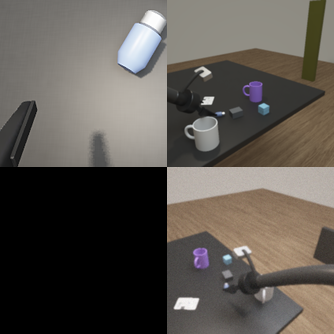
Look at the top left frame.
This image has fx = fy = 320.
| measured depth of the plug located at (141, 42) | 20.4 centimeters |
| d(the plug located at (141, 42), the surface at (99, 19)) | 4.9 centimeters |
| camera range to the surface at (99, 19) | 24.0 centimeters |
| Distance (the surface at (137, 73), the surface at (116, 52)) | 2.3 centimeters |
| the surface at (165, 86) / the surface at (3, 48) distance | 12.9 centimeters |
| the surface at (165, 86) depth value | 21.4 centimeters |
